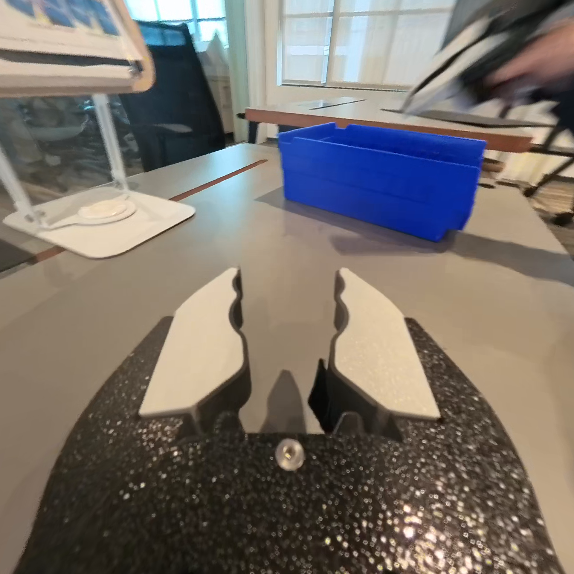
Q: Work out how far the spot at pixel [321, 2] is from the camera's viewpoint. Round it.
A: Roughly 118 in
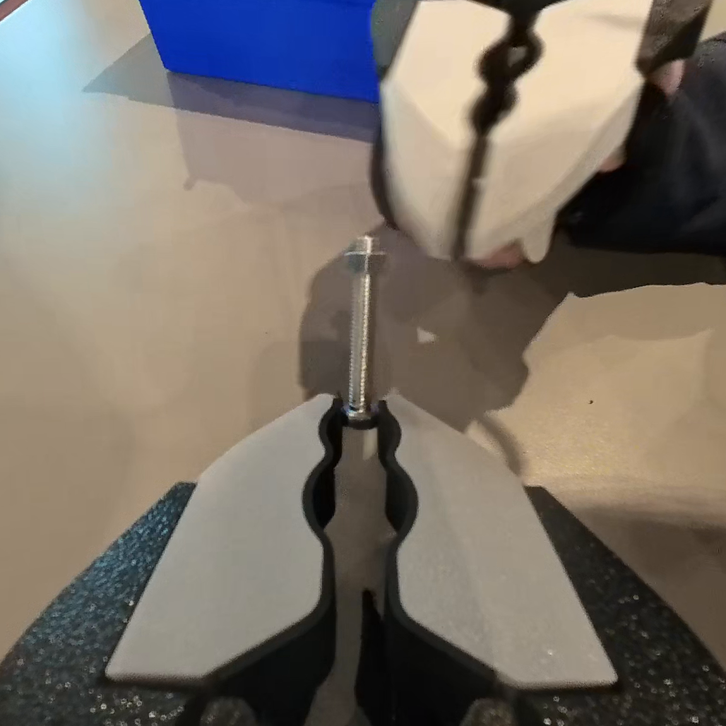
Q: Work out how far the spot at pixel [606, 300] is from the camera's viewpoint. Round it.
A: Roughly 9 in
